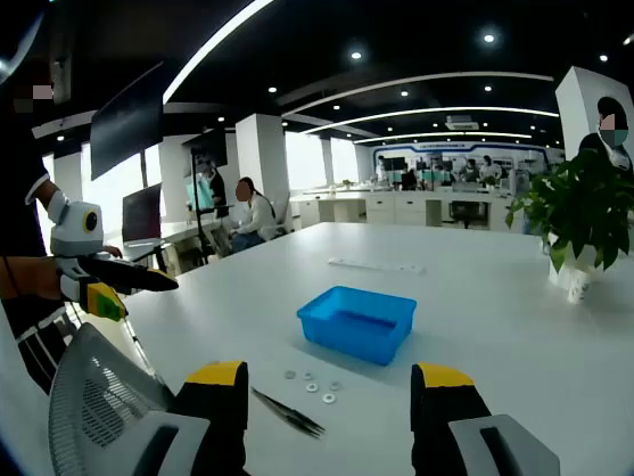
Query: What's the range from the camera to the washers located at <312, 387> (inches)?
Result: 11
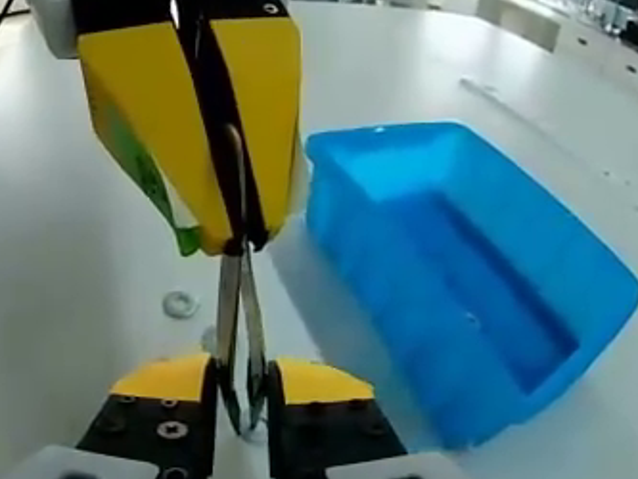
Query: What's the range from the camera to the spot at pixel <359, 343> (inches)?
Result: 7
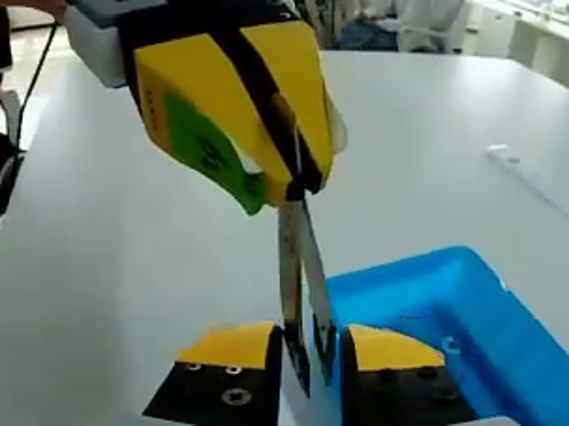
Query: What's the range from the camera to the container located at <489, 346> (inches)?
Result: 9
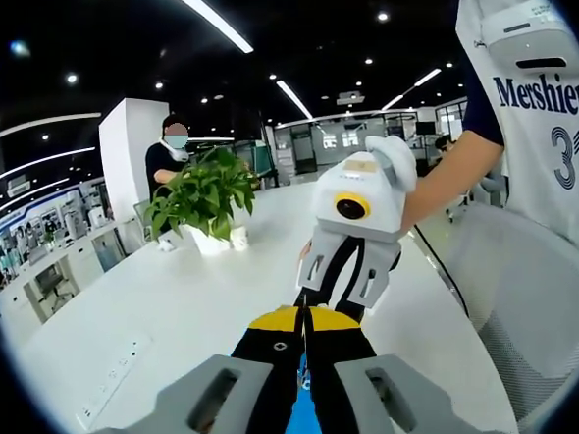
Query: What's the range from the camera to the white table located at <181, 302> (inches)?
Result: 17
